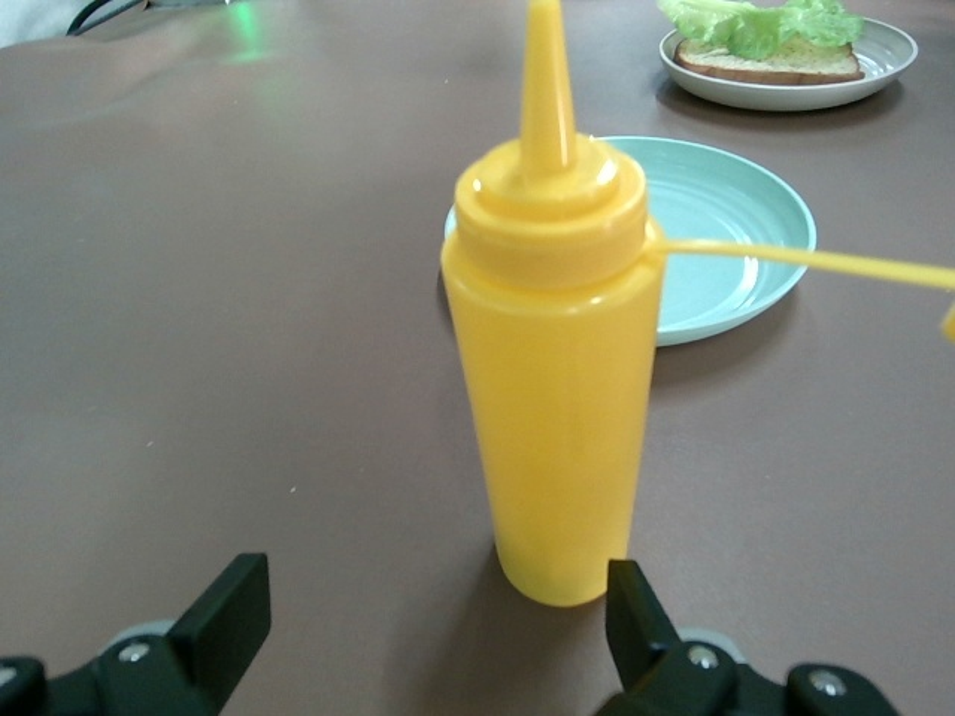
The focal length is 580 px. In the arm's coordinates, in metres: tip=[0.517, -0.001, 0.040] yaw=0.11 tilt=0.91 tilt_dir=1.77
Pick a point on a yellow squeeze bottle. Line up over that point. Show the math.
Yellow squeeze bottle: at (552, 269)
Where the gripper would land: (464, 630)
Error right in the picture ≈ 0.034 m
Error up in the picture ≈ 0.009 m
Picture right, in the arm's axes = (cos(yaw), sin(yaw)) = (cos(0.11), sin(0.11)) = (0.994, 0.110)
Picture up, in the arm's axes = (-sin(yaw), cos(yaw)) = (-0.110, 0.994)
Move = error right × picture right + error up × picture up = 0.034 × (0.994, 0.110) + 0.009 × (-0.110, 0.994) = (0.033, 0.013) m
New position = tip + move = (0.517, -0.001) + (0.033, 0.013) = (0.550, 0.012) m
Length of the move = √(0.033² + 0.013²) = 0.035 m
Lined up to begin with (within 0.02 m)? 0.035 ≥ 0.02, so no
